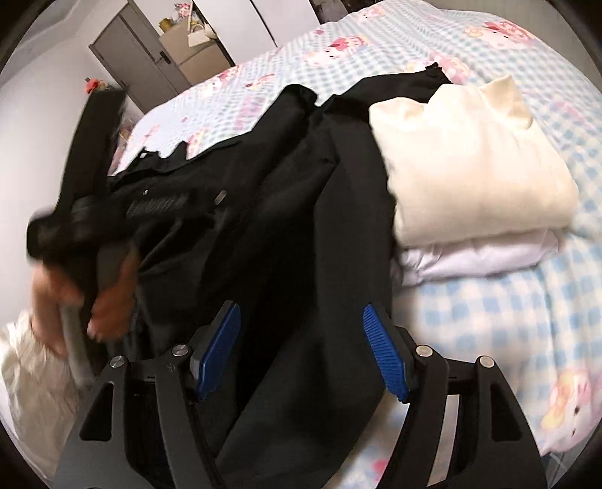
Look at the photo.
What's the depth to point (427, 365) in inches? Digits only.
2.6
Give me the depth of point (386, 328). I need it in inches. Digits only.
3.6
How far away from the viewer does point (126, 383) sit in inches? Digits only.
2.1
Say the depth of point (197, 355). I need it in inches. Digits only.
2.8
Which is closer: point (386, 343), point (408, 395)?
point (408, 395)
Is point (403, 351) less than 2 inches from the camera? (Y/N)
N
